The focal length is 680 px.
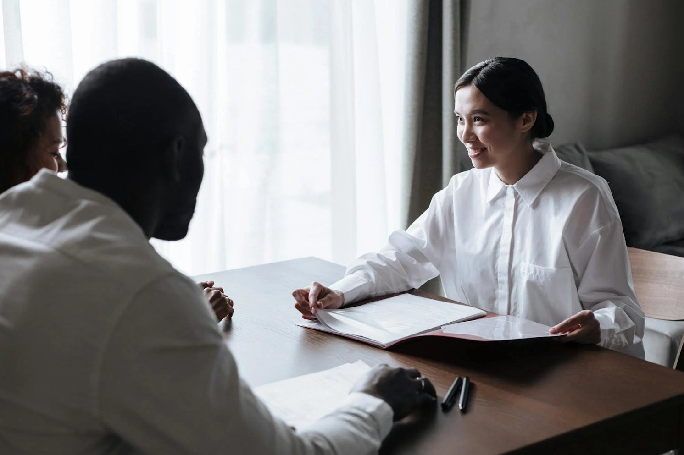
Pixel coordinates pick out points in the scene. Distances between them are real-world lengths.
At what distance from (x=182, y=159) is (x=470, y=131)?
103 centimetres

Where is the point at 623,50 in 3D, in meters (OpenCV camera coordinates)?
(1.41, -0.89, 3.38)

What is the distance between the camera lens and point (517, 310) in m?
1.65

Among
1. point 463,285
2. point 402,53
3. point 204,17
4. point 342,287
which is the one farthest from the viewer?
point 402,53

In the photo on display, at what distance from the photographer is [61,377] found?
64cm

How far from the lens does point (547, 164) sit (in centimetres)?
165

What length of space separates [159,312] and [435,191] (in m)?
2.21

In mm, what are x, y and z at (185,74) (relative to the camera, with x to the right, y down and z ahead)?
(-505, -495, 2199)

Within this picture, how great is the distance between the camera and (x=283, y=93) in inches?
96.2

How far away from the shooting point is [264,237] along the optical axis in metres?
2.45

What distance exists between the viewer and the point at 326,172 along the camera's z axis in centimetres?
260

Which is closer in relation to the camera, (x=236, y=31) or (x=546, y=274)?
(x=546, y=274)

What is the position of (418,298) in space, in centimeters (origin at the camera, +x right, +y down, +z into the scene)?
(17, 16, 148)

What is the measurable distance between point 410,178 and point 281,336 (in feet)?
4.90

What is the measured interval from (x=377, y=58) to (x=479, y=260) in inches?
46.2

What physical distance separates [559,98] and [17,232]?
290cm

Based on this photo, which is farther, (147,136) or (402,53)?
(402,53)

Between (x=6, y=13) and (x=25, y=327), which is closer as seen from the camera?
(x=25, y=327)

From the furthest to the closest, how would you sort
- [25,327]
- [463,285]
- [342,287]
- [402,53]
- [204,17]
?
[402,53]
[204,17]
[463,285]
[342,287]
[25,327]

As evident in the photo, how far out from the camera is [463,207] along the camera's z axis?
70.4 inches

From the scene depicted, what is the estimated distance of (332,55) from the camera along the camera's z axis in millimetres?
2499

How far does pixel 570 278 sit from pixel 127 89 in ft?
3.66

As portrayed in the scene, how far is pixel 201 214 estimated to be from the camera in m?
2.28
